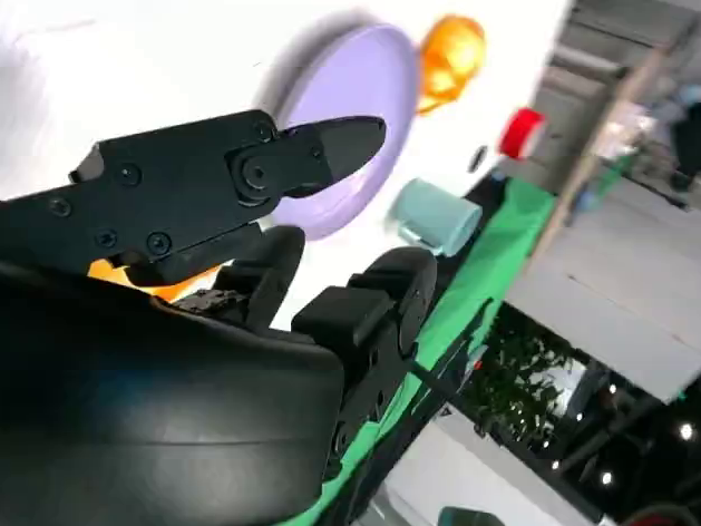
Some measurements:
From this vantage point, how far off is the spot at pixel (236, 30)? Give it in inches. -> about 10.4 inches
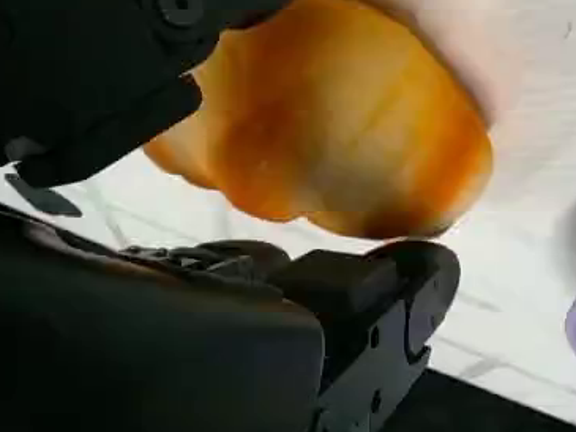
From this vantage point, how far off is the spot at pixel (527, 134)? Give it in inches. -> about 6.5 inches
